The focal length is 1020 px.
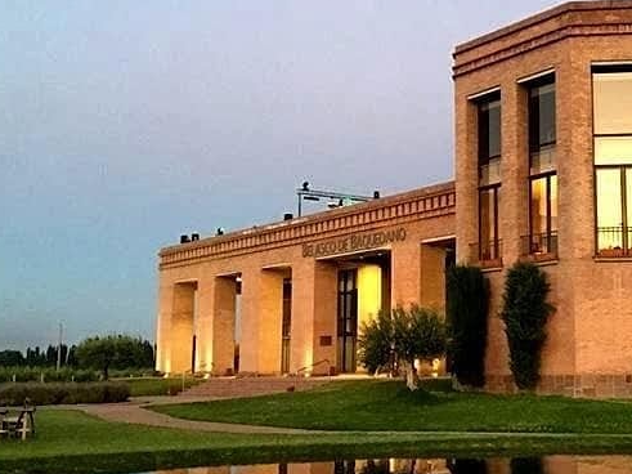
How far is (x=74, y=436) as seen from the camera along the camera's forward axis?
24429mm

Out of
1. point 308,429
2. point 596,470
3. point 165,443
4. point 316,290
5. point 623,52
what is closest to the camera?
point 596,470

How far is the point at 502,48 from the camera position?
114 ft

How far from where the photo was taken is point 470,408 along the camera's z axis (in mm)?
27358

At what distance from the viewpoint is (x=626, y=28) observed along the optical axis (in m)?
31.2

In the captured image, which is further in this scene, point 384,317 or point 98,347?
point 98,347

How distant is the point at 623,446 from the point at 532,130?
56.8 ft

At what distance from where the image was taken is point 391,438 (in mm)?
21698

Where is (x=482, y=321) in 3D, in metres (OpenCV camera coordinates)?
(5.55, 2.85, 34.09)

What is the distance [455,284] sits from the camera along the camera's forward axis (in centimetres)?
3455

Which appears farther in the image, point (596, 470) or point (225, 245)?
point (225, 245)

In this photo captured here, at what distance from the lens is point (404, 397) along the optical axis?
30.6 m

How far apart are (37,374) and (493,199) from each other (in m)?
32.7

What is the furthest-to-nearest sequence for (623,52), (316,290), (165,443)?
(316,290) → (623,52) → (165,443)

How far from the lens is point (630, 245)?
31.0 m

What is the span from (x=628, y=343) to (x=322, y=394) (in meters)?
10.7

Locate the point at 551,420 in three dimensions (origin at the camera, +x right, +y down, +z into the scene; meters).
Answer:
(5.71, 4.50, 24.50)

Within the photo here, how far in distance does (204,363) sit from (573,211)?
3247 centimetres

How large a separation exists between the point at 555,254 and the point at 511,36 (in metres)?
7.84

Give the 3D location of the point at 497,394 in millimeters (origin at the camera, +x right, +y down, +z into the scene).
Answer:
(5660, 4973, 31770)

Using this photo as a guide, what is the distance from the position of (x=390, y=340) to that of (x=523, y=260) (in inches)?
197

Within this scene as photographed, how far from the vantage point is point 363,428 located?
25256mm

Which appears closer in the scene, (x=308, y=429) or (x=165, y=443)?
(x=165, y=443)
